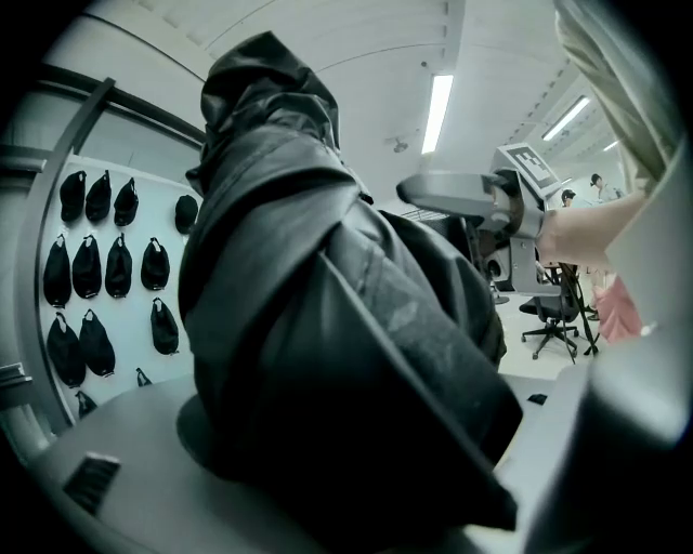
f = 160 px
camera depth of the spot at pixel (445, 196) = 0.11 metres
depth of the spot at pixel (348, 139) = 1.72 metres
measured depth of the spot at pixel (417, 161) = 2.38 metres
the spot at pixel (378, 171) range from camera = 2.57 metres
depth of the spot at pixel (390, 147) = 1.98 metres
